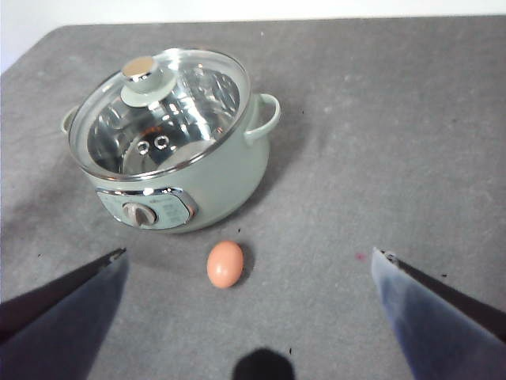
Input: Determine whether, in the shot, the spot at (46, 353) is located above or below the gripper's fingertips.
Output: below
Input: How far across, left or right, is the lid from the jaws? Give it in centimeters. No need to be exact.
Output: 14 left
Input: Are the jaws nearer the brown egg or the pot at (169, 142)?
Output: brown egg
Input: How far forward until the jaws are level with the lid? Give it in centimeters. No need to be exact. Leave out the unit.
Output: 40
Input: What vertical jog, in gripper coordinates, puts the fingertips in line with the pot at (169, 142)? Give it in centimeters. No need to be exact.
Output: 6 down
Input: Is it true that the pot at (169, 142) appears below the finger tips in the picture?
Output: no
